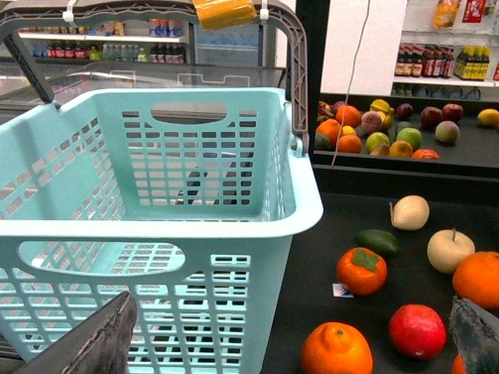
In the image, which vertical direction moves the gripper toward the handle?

up

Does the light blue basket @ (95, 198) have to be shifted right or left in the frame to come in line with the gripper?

right

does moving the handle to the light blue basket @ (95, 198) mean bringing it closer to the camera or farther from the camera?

farther

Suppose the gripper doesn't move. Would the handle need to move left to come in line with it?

no

